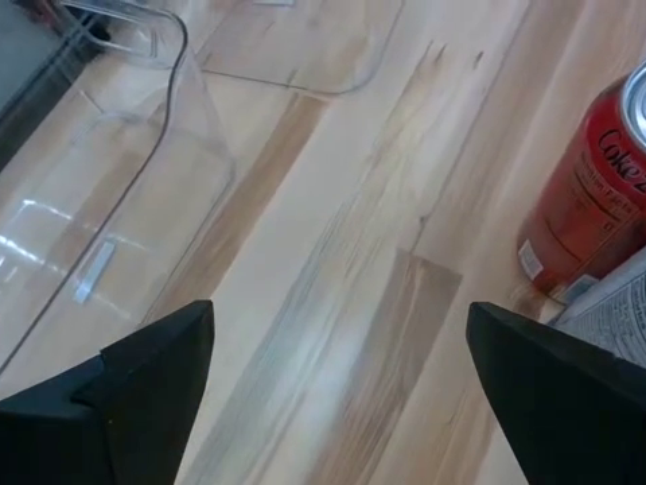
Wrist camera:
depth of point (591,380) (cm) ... 7
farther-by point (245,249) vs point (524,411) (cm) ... 20
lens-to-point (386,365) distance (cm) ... 24
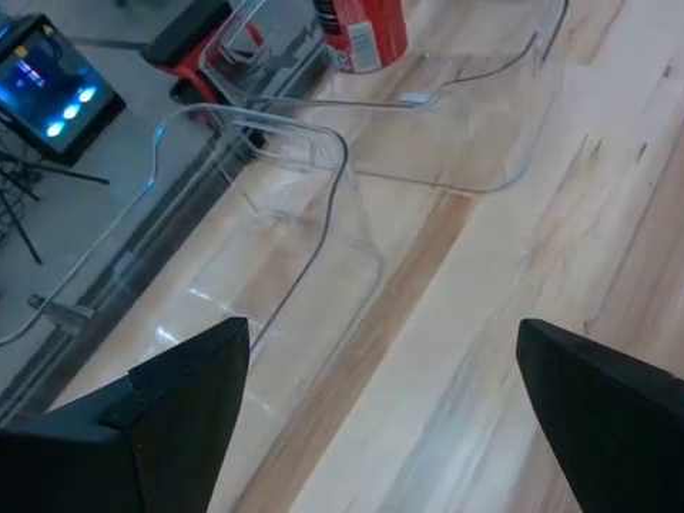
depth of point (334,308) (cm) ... 33
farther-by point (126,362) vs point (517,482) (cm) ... 14
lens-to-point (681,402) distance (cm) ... 7
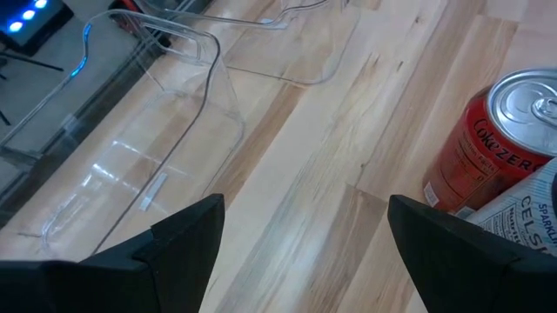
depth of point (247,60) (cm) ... 37
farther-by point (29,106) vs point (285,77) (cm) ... 141
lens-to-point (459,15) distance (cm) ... 34
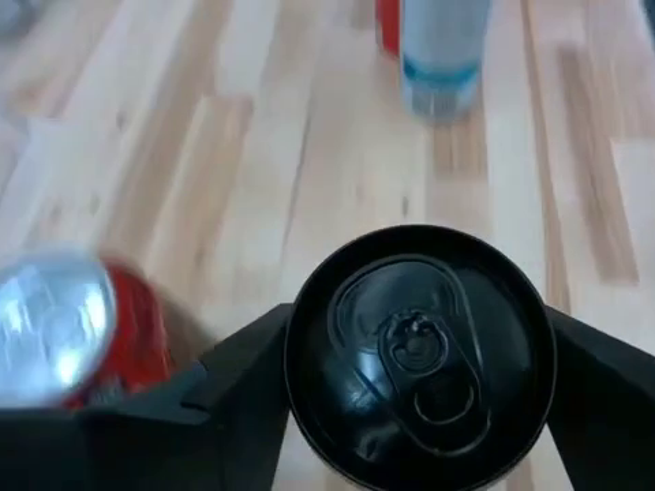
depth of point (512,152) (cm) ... 30
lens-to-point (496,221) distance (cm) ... 28
